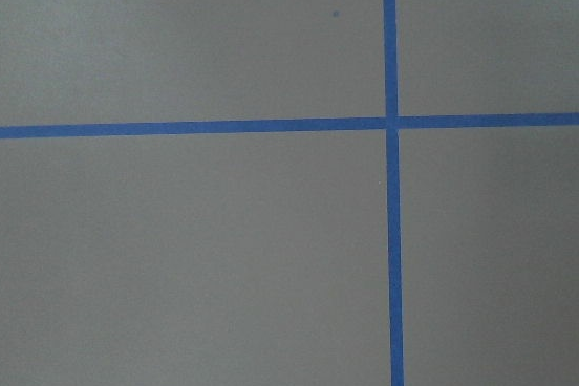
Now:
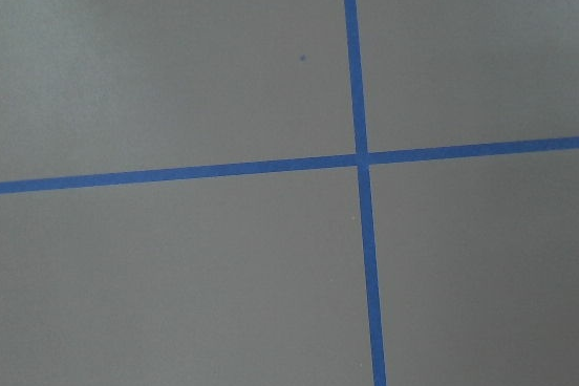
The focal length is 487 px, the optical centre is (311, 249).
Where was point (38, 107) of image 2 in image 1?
[57, 50]
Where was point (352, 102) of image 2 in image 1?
[385, 62]
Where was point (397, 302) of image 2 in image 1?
[418, 271]
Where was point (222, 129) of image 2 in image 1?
[248, 83]
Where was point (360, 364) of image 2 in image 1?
[377, 332]
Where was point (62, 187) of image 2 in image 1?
[79, 135]
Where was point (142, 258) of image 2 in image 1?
[159, 213]
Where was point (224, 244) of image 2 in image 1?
[245, 203]
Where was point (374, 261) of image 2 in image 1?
[398, 228]
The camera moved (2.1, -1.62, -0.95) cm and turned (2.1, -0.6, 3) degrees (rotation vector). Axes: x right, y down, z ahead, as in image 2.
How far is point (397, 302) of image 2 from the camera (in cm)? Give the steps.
Same point in image 1: (418, 271)
Lens distortion: small
With the camera's turn undone = (418, 271) rotated by (-2.1, 0.6, -3) degrees = (425, 283)
Shift in x = 425 − 397 = 28 px
Pixels from centre = 425 − 311 = 114 px
Depth = (focal length × move right − pixels from centre × move ahead) ÷ shift = (487 × 2.1 − 114 × (-0.95)) ÷ 28 = (1022.7 − (-108.3)) ÷ 28 = 1131 ÷ 28 = 40.4 cm
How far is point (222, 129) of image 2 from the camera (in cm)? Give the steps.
Same point in image 1: (248, 83)
Lens distortion: small
With the camera's turn undone = (248, 83) rotated by (-2.1, 0.6, -3) degrees = (246, 106)
Shift in x = 246 − 222 = 24 px
Pixels from centre = 246 − 311 = -65 px
Depth = (focal length × move right − pixels from centre × move ahead) ÷ shift = (487 × 2.1 − (-65) × (-0.95)) ÷ 24 = (1022.7 − 61.75) ÷ 24 = 960.95 ÷ 24 = 40.0 cm
